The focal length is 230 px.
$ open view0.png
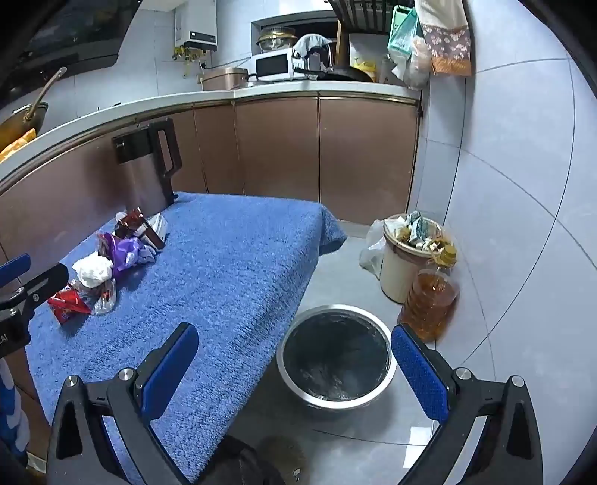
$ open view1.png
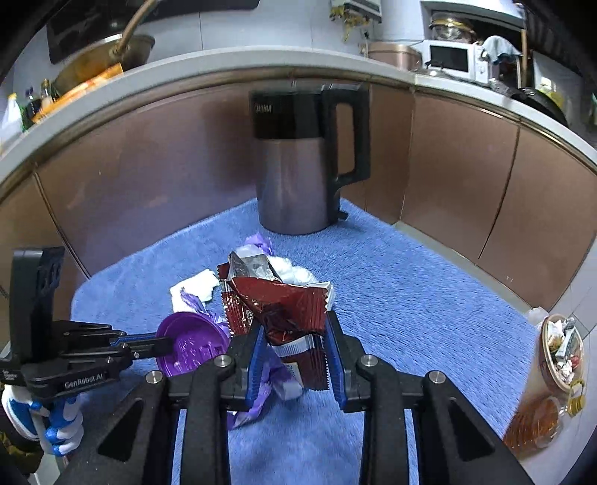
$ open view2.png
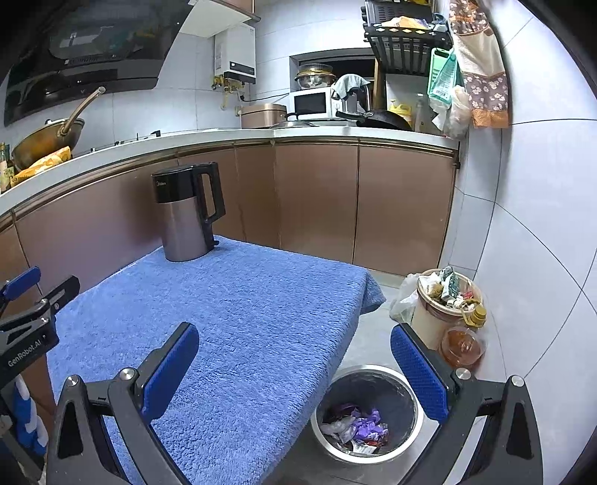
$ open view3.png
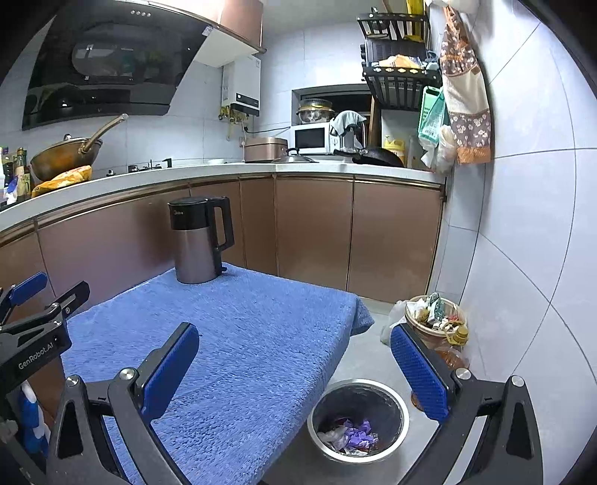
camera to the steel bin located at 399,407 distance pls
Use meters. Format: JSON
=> {"result_m": 0.438}
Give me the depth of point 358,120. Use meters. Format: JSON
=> {"result_m": 1.223}
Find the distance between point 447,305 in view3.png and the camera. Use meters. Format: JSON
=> {"result_m": 0.819}
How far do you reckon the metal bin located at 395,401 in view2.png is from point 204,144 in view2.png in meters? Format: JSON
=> {"result_m": 0.996}
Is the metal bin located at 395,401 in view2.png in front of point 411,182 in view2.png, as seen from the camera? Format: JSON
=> {"result": true}
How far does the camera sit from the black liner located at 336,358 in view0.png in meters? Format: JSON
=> {"result_m": 0.552}
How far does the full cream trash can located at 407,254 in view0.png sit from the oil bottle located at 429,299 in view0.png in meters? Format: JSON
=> {"result_m": 0.171}
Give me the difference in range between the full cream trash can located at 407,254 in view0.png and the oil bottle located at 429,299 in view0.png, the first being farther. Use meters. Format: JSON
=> {"result_m": 0.103}
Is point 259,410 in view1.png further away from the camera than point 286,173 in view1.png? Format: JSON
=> {"result": false}
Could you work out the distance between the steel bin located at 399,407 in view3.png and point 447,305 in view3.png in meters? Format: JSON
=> {"result_m": 0.579}
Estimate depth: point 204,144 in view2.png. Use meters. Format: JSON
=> {"result_m": 0.717}
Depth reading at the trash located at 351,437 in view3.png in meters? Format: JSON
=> {"result_m": 0.478}
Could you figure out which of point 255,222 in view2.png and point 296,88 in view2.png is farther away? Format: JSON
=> {"result": "point 296,88 in view2.png"}
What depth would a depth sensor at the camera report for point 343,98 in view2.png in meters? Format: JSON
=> {"result_m": 1.041}
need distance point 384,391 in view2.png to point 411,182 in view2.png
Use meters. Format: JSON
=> {"result_m": 0.839}
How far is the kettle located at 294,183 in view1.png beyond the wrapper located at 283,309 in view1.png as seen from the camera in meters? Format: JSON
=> {"result_m": 0.225}
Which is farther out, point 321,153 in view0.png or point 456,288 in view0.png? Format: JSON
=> {"result": "point 321,153 in view0.png"}
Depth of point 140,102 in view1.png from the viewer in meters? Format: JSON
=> {"result_m": 0.256}
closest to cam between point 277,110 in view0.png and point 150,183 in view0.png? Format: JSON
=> {"result": "point 150,183 in view0.png"}
